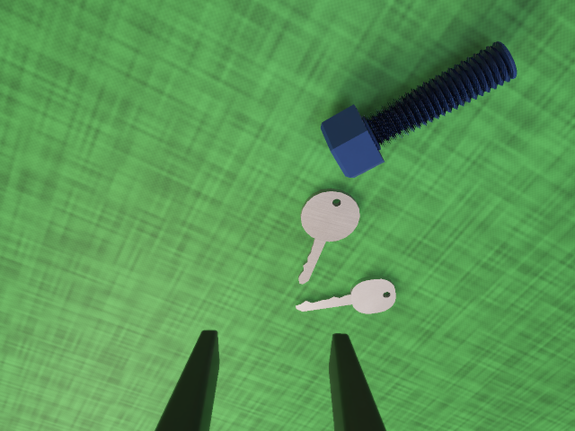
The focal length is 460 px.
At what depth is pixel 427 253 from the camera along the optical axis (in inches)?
9.21

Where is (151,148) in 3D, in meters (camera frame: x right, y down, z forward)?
(-0.060, -0.029, 0.203)

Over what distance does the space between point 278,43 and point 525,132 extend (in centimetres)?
11.3

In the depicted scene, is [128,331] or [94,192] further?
[128,331]

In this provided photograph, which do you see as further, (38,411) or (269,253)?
(38,411)

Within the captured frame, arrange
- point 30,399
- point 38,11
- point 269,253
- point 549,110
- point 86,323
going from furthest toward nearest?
point 30,399
point 86,323
point 269,253
point 549,110
point 38,11

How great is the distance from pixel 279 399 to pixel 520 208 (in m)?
0.180

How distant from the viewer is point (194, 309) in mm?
251

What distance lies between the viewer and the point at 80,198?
0.705ft

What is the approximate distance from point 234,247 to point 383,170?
0.081 metres

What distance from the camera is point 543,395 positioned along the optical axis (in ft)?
0.960

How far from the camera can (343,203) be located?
215 millimetres

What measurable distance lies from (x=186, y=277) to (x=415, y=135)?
5.24 inches

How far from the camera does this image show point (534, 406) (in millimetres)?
298

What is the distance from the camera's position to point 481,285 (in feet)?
0.805

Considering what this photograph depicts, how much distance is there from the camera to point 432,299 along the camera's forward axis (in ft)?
0.820

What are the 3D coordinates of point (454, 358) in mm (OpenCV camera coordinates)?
(99, 85, 274)
